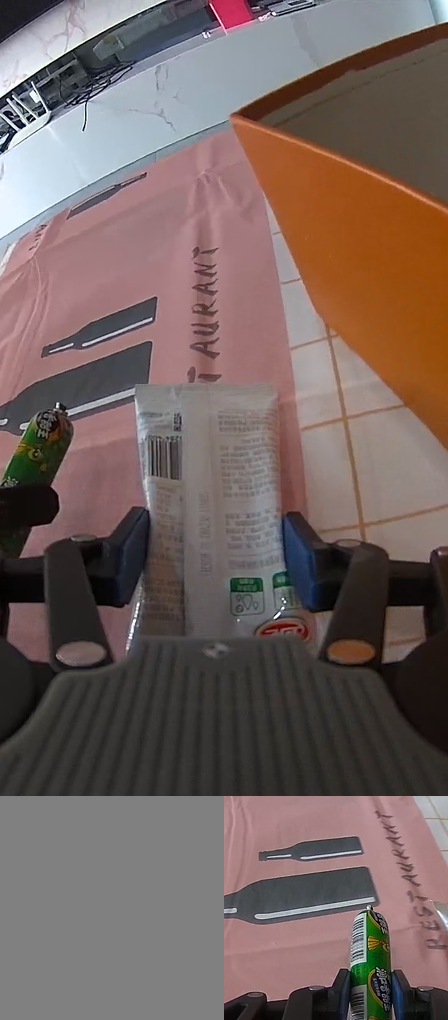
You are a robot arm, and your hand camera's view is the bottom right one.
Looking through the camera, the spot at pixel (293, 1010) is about nine centimetres away.
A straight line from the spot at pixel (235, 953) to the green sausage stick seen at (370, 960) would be twelve centimetres long.
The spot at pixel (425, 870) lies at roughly twenty-six centimetres from the camera.
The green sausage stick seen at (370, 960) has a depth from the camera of fourteen centimetres.
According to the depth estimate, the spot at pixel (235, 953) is twenty-one centimetres from the camera.
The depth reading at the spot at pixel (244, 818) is twenty-nine centimetres.
